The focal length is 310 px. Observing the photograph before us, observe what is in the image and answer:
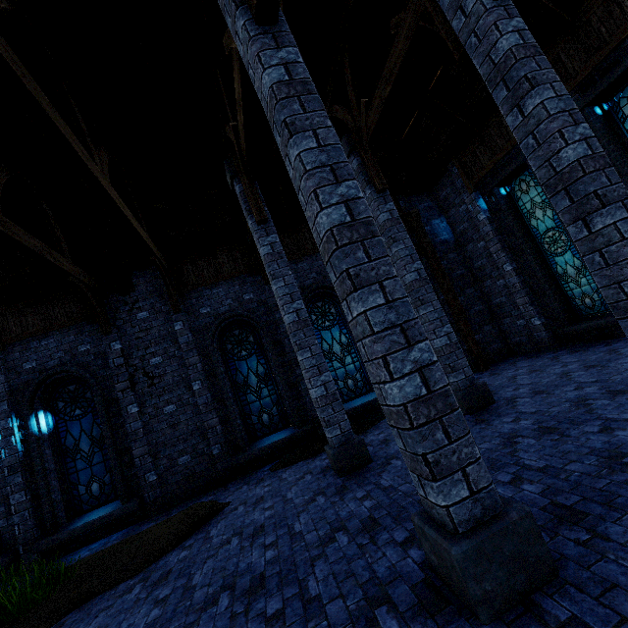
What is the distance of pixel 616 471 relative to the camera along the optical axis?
10.5 feet

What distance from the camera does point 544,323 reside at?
32.7 ft

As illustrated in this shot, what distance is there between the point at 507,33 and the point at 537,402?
19.1 ft

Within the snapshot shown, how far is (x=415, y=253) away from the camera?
7520 mm

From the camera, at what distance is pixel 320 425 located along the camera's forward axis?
9742 millimetres

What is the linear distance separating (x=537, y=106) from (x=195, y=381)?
377 inches

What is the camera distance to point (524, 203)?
9.70 meters

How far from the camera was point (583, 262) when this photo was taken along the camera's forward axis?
8.34m

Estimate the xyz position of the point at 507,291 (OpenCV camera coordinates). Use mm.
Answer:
(6659, -759, 10789)

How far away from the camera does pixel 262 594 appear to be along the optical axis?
3449 mm

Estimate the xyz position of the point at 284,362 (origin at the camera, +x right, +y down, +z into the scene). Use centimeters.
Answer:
(-96, 156, 1009)

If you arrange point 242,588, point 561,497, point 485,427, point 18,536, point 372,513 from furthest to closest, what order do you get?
1. point 18,536
2. point 485,427
3. point 372,513
4. point 242,588
5. point 561,497

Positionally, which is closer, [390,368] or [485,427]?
[390,368]

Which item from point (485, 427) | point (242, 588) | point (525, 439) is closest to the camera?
point (242, 588)

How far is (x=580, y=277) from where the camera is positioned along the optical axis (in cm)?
887

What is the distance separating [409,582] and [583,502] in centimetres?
180

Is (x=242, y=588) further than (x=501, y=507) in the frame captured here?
Yes

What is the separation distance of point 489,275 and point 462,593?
1096 centimetres

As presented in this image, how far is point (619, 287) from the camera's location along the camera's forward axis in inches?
137

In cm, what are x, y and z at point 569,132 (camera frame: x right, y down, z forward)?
(292, -207, 358)

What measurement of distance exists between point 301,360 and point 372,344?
3.98m

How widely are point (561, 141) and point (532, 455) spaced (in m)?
3.87

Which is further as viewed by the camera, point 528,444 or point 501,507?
point 528,444
